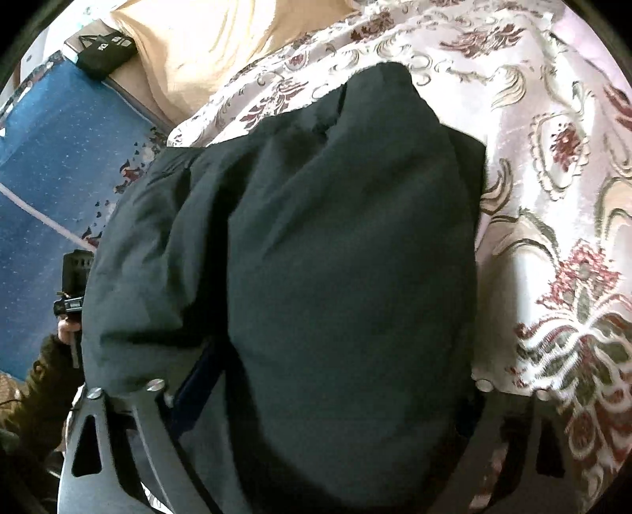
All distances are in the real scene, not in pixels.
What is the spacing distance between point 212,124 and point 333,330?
52.6 cm

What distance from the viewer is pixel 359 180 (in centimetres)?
7.9

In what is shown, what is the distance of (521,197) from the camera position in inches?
2.95

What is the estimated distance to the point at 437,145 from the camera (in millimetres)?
76

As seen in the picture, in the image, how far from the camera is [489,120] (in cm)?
10.4

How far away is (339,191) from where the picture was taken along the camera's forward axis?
0.262 ft

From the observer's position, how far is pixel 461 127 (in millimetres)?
117

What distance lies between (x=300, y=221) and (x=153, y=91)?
155.2 cm

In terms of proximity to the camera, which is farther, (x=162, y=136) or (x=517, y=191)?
(x=162, y=136)

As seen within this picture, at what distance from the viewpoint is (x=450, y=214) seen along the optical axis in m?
0.071

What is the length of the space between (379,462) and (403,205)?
79mm

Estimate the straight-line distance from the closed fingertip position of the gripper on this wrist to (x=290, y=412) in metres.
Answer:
0.060

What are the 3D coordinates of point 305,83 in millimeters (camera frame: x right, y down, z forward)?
(-18, -283, 296)

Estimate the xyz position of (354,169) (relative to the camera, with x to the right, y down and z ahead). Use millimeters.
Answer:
(13, -34, 80)

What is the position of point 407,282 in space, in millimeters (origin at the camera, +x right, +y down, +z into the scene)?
(26, 4, 68)

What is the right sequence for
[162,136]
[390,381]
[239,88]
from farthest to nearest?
[162,136] → [239,88] → [390,381]

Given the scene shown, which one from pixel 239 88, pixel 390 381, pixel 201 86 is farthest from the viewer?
pixel 201 86

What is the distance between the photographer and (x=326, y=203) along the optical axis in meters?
0.080

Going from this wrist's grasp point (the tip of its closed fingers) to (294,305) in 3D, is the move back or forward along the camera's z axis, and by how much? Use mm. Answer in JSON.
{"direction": "back", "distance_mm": 52}

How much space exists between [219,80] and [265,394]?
3.955 ft

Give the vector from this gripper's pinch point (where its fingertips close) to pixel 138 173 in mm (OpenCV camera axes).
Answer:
(-860, -488, 749)

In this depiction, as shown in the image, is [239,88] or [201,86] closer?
[239,88]

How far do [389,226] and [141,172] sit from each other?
1.275 m

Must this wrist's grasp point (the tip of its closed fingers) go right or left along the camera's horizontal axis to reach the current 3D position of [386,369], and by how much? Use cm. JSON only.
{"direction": "right", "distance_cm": 1.9}

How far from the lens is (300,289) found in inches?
3.03

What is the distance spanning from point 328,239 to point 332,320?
1.01 inches

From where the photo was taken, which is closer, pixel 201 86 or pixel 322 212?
pixel 322 212
